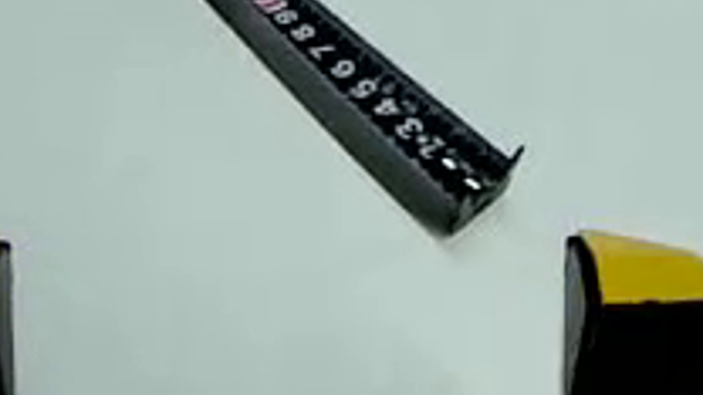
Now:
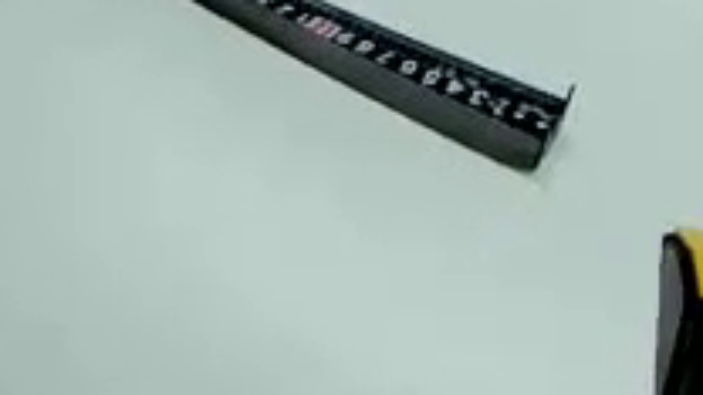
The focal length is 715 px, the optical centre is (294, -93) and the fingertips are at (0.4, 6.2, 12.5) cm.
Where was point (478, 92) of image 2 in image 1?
[411, 121]
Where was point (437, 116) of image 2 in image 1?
[354, 139]
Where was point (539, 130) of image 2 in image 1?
[466, 190]
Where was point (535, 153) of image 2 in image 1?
[453, 215]
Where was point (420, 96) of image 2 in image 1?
[342, 109]
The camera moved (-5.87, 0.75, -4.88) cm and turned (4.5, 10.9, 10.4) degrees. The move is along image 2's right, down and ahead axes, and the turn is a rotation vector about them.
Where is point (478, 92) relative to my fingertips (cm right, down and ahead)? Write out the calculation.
Same point in image 1: (411, 121)
Lens distortion: small
Without the rotation = (411, 121) rotated by (-4.5, -10.9, -10.4) degrees = (318, 166)
Parallax in x = 318 - 478 = -160 px
Pixels from centre = 318 - 294 = 24 px
Depth = (focal length × move right - pixels from centre × move ahead) / parallax = (715 × (-5.87) - 24 × (-4.88)) / (-160) = (-4197.05 - (-117.12)) / (-160) = -4079.93 / (-160) = 25.5 cm
Right of the camera ≈ 6.9 cm
Down from the camera ≈ 7.0 cm
From the fingertips = (right, down, depth) - fingertips = (6.9, 7.0, 25.5) - (0.4, 6.2, 12.5) = (6.5, 0.8, 13.0) cm
Between the fingers? no
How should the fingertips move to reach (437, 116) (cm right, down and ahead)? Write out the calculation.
Same point in image 1: (354, 139)
Lens distortion: small
Without the rotation = (354, 139) rotated by (-4.5, -10.9, -10.4) degrees = (265, 199)
Parallax in x = 265 - 437 = -172 px
Pixels from centre = 265 - 294 = -29 px
Depth = (focal length × move right - pixels from centre × move ahead) / parallax = (715 × (-5.87) - (-29) × (-4.88)) / (-172) = (-4197.05 - 141.52) / (-172) = -4338.57 / (-172) = 25.2 cm
Right of the camera ≈ 5.3 cm
Down from the camera ≈ 7.7 cm
From the fingertips = (right, down, depth) - fingertips = (5.3, 7.7, 25.2) - (0.4, 6.2, 12.5) = (4.9, 1.5, 12.7) cm
Between the fingers? no
